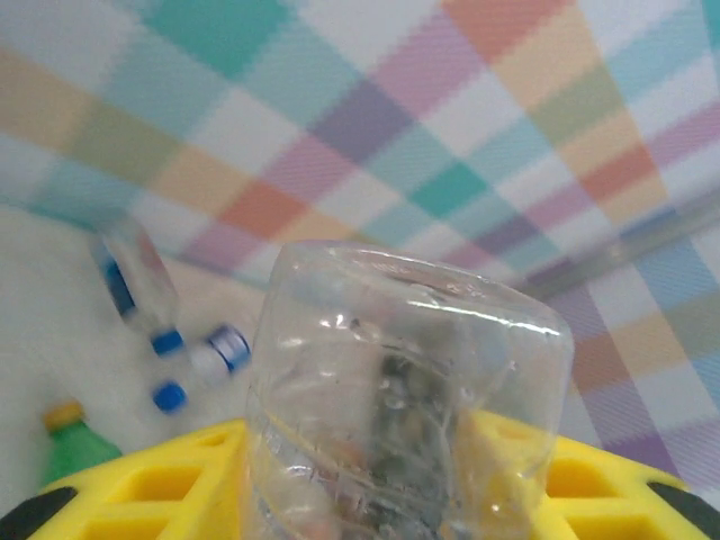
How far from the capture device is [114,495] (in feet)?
0.20

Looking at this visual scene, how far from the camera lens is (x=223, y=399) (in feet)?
1.76

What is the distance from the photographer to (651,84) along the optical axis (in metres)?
0.49

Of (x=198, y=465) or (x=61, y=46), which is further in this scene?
(x=61, y=46)

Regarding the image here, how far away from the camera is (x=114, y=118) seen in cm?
41.5

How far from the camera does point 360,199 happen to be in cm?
57.5

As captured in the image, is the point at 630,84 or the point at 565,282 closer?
the point at 630,84

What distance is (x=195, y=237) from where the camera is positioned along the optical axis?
0.58 meters

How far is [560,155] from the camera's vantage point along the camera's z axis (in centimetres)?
56.8

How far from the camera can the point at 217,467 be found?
0.07 m

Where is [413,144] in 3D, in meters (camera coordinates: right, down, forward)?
(0.069, -0.146, 0.509)

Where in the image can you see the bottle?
(406, 371)

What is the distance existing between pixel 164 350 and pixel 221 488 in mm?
461

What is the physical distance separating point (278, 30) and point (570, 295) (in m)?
0.72

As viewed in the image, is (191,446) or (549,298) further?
(549,298)

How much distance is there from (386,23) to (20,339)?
1.449 ft

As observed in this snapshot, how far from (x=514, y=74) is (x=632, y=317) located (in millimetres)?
525

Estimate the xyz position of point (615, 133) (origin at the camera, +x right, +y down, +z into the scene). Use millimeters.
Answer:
(330, -174, 550)
